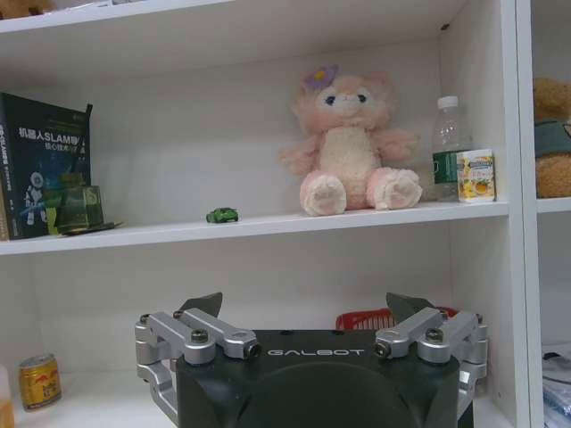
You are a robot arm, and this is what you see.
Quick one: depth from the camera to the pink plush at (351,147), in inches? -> 23.9
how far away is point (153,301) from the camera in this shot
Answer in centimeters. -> 81.1
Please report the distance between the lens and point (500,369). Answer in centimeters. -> 56.4
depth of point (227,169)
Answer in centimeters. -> 76.8
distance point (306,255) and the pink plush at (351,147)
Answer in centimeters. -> 26.8
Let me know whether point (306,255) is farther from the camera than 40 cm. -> Yep.
